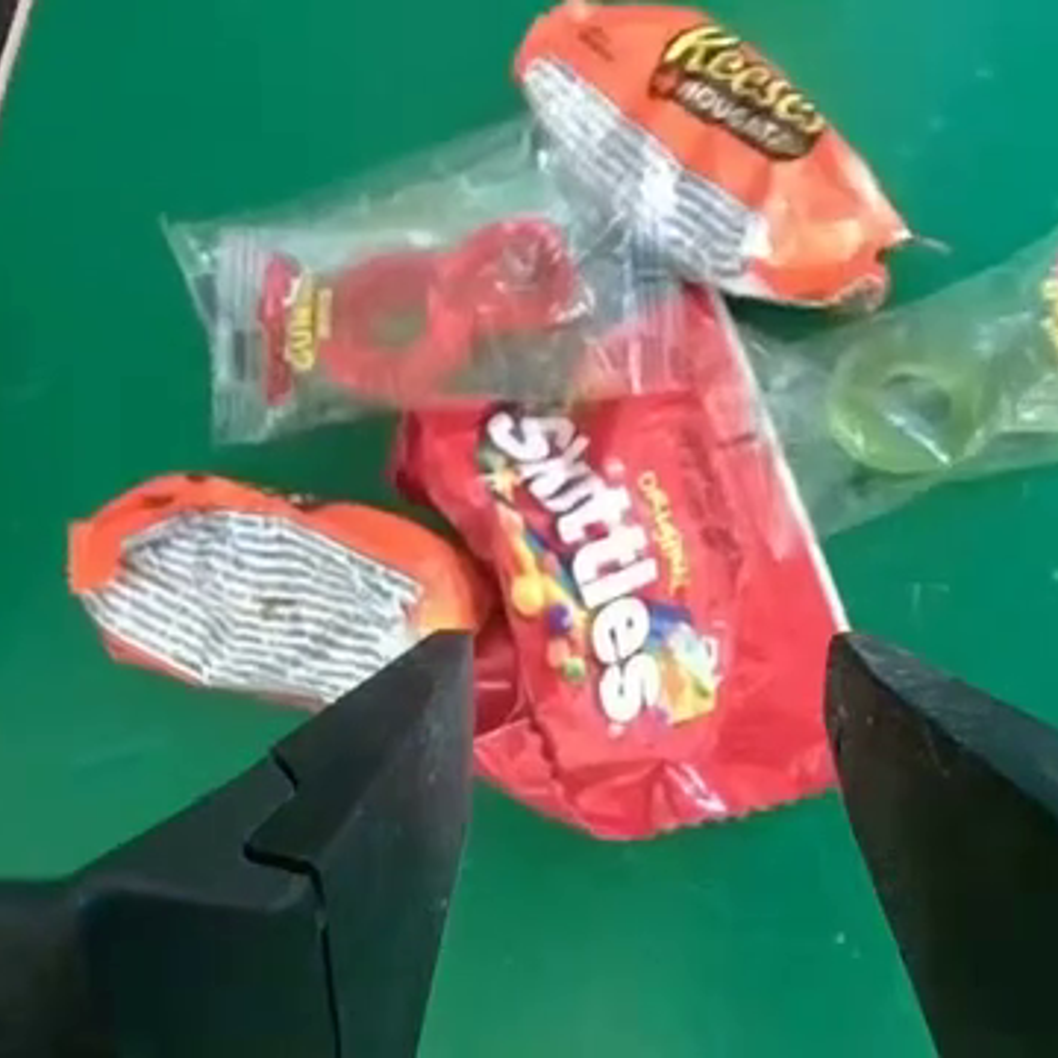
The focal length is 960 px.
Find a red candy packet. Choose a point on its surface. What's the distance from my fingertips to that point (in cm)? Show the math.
Where the fingertips would meet: pixel (678, 687), depth ≈ 10.9 cm
Red candy packet: pixel (621, 501), depth ≈ 14.8 cm
Ahead = object depth − fingertip depth = 14.8 − 10.9 = 3.9 cm
Right of the fingertips ≈ -0.5 cm
Down from the fingertips ≈ -2.2 cm
Distance = √(ahead² + right² + down²) = √(3.9² + (-0.5)² + (-2.2)²) = 4.5 cm
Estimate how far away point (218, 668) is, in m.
0.15
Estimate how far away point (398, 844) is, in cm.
7.5
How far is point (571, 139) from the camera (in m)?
0.17
